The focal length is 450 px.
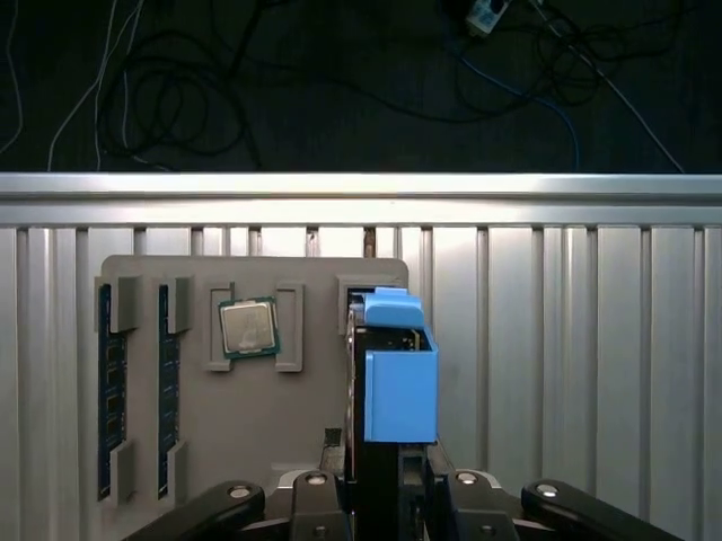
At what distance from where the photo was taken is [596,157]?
1170 millimetres

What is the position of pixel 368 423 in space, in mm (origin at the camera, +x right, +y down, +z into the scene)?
(2, 39, 117)

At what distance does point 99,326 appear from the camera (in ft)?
0.892

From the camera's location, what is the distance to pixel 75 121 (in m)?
1.151

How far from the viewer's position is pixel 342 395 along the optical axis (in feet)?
0.999

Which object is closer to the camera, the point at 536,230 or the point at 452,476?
the point at 452,476

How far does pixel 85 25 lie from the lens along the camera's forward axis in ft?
3.760

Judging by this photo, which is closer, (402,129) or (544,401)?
(544,401)

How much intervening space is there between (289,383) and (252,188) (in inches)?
5.37

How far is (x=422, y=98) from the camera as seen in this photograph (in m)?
1.162

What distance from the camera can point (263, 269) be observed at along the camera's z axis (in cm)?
30.0

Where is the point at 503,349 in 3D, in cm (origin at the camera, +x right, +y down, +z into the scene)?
(10.2, 5.2, 31.7)

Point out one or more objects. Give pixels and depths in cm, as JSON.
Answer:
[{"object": "processor chip", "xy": [249, 327], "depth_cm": 29.0}, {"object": "ribbed bench", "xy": [564, 373], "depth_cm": 31.9}, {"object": "grey fixture tray", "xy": [306, 428], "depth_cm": 30.4}, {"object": "disk", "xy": [401, 384], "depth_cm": 11.8}]

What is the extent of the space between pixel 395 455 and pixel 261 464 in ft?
0.707

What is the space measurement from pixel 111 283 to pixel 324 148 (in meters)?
0.946

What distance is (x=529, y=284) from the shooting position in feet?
1.043

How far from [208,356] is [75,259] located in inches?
4.67

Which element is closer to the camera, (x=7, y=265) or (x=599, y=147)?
(x=7, y=265)
